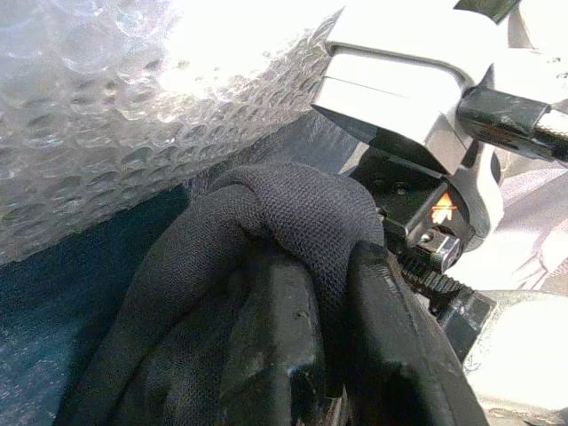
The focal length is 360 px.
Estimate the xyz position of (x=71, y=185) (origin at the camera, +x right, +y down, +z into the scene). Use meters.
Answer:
(-0.064, -0.008, 0.106)

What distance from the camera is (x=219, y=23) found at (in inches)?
3.58

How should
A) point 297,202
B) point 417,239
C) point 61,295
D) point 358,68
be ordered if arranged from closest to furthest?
point 297,202 < point 358,68 < point 417,239 < point 61,295

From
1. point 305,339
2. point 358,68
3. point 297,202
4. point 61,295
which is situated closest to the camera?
point 305,339

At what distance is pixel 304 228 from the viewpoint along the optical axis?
77 millimetres

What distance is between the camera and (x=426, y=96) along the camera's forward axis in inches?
3.47

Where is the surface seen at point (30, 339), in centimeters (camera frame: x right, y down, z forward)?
(-13.8, 6.7, 19.4)

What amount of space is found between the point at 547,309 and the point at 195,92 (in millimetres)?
195

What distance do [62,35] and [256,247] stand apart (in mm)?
57

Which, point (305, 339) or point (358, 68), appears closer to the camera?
point (305, 339)

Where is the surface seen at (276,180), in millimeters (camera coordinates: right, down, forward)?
(-3, -8, 86)

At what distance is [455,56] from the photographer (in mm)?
83

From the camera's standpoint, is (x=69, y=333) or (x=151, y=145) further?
(x=69, y=333)

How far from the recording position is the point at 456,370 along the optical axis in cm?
6.0

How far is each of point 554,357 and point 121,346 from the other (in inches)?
7.60

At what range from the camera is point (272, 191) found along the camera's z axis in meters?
0.083

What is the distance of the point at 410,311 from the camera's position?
0.065 m

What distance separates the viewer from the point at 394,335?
0.060 metres

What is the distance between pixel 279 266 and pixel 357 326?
0.063 ft

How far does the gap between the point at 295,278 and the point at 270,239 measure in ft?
0.053

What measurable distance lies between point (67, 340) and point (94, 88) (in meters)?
0.186

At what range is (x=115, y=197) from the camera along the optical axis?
13.3 centimetres

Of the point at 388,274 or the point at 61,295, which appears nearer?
the point at 388,274
